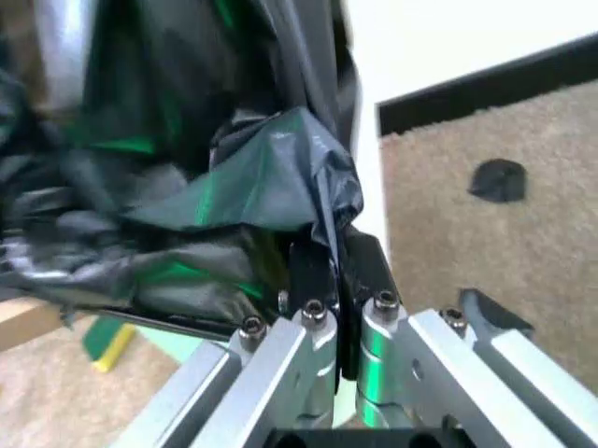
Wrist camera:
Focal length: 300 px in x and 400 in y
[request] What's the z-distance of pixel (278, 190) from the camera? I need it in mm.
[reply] The estimated depth of pixel (278, 190) from the camera is 120 millimeters.
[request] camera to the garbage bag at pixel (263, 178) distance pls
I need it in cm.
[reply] Along the camera's viewing axis, the garbage bag at pixel (263, 178) is 12 centimeters out.
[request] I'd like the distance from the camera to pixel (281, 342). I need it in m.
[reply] Pixel (281, 342) has a depth from the camera of 0.08 meters.
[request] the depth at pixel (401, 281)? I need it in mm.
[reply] Pixel (401, 281) sits 373 millimeters from the camera.
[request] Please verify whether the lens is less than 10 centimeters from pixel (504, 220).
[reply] No
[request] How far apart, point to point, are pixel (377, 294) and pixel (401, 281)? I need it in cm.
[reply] Straight-line distance, pixel (377, 294) to pixel (401, 281): 30 centimeters.
